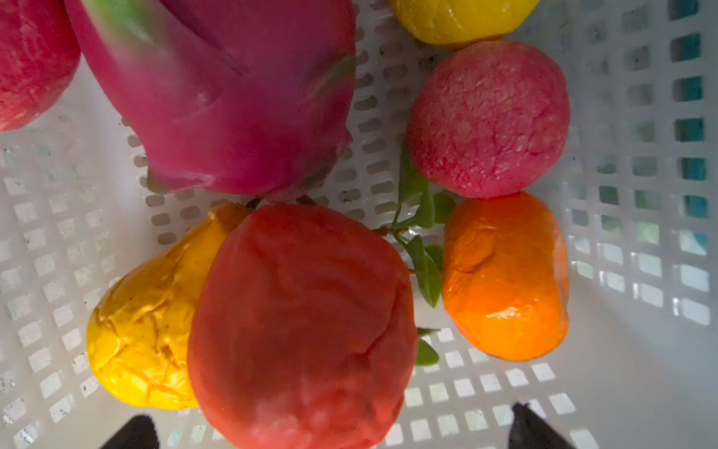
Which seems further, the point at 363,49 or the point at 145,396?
the point at 363,49

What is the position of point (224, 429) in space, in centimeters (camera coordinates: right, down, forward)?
(-3.5, 5.0, 10.2)

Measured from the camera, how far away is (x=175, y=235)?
192 mm

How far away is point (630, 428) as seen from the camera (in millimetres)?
139

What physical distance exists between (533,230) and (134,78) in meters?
0.13

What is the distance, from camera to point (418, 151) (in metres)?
0.15

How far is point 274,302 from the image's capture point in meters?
0.10

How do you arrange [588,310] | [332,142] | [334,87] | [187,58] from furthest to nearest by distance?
[588,310] → [332,142] → [334,87] → [187,58]

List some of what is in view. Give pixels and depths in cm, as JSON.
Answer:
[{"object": "red fruit", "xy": [303, 338], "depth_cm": 9.7}]

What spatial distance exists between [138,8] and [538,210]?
0.454 feet

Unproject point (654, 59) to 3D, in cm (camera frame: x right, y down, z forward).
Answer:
(8.6, -4.6, 12.2)

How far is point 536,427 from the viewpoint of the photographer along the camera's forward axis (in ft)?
0.29

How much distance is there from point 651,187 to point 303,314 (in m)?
0.12

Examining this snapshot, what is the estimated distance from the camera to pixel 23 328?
0.14 m

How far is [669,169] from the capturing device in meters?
0.13

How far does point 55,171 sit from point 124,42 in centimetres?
10.5

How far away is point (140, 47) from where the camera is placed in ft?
0.28

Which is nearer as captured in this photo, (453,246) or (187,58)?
(187,58)
